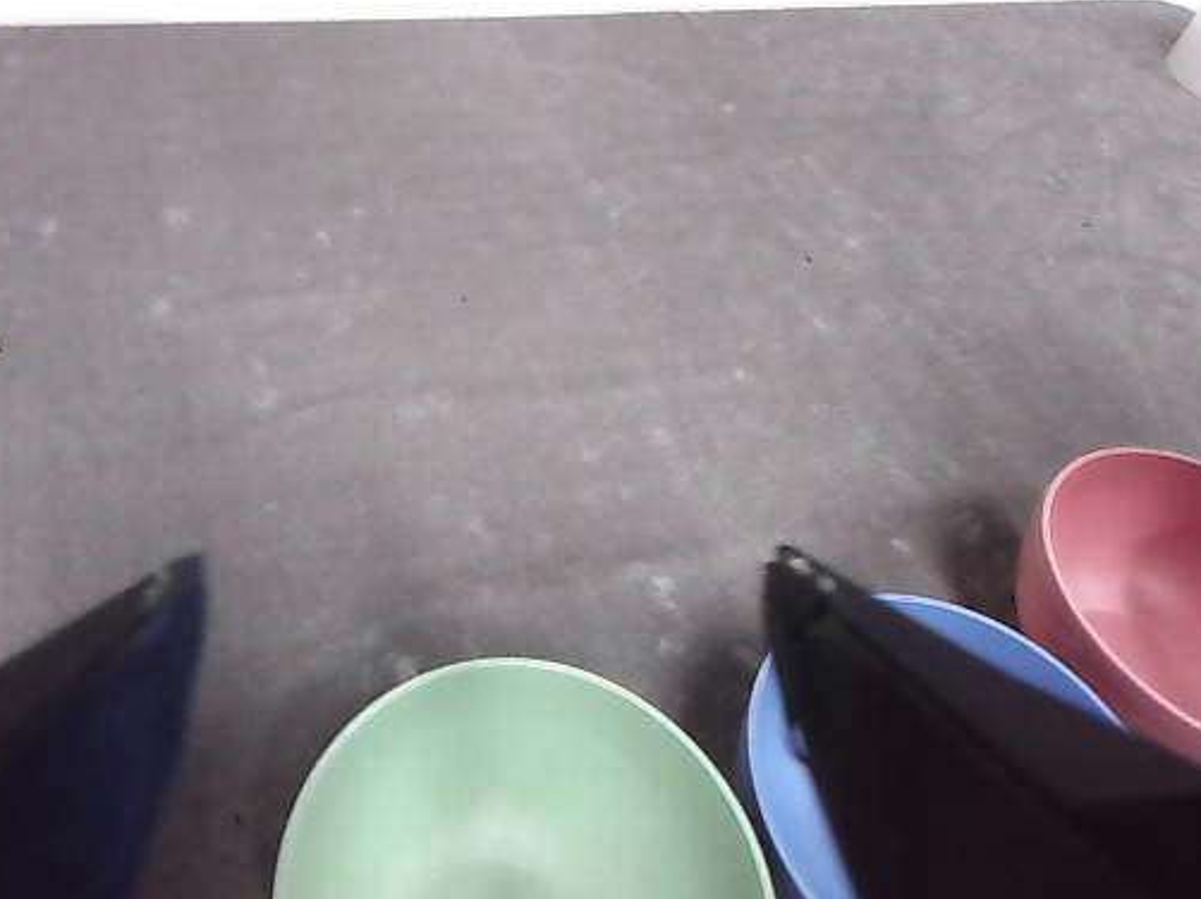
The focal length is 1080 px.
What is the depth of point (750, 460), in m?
0.557
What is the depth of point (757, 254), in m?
0.677
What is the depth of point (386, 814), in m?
0.370
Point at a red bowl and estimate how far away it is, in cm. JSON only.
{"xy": [1125, 579], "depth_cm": 52.0}
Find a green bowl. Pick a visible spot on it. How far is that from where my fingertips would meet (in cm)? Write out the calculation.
Where the fingertips would meet: at (486, 586), depth ≈ 13.3 cm
Green bowl: at (503, 797), depth ≈ 39.3 cm
Ahead = object depth - fingertip depth = 39.3 - 13.3 = 26.0 cm
Right of the fingertips ≈ 0.6 cm
Down from the fingertips ≈ 12.8 cm
Distance = sqrt(ahead^2 + right^2 + down^2) = sqrt(26.0^2 + 0.6^2 + 12.8^2) = 29.0 cm
